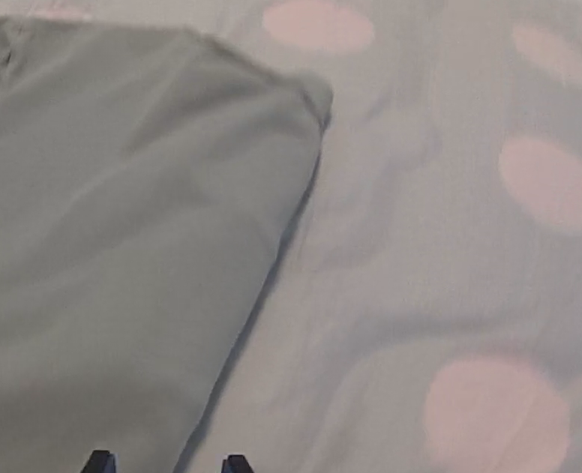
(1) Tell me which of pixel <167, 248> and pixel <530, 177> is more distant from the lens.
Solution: Pixel <530, 177>.
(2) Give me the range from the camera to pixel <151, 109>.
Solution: 10.7 inches.
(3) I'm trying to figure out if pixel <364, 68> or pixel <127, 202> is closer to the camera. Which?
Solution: Pixel <127, 202>.
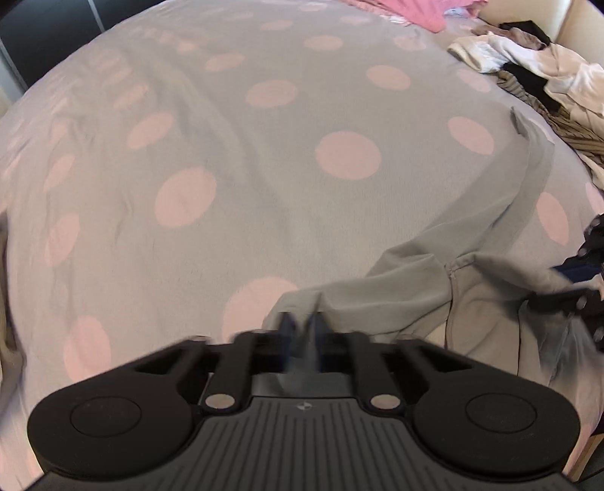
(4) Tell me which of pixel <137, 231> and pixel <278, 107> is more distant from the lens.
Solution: Pixel <278, 107>.
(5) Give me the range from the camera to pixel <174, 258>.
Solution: 9.0 inches.
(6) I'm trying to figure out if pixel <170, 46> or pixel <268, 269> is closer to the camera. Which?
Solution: Pixel <268, 269>.
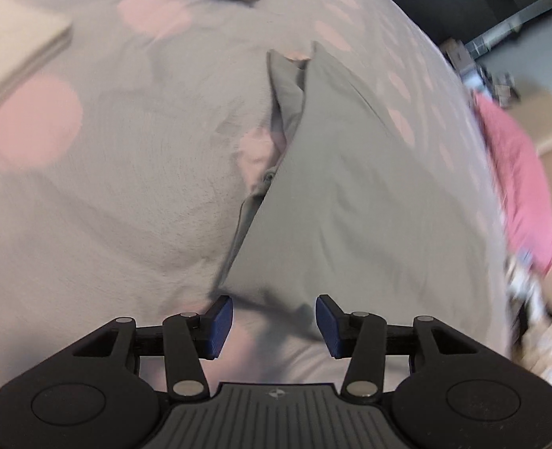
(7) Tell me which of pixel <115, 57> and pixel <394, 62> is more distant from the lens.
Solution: Pixel <394, 62>.
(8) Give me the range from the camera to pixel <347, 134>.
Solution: 10.3 inches.
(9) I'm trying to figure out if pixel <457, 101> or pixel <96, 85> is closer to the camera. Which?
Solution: Pixel <96, 85>.
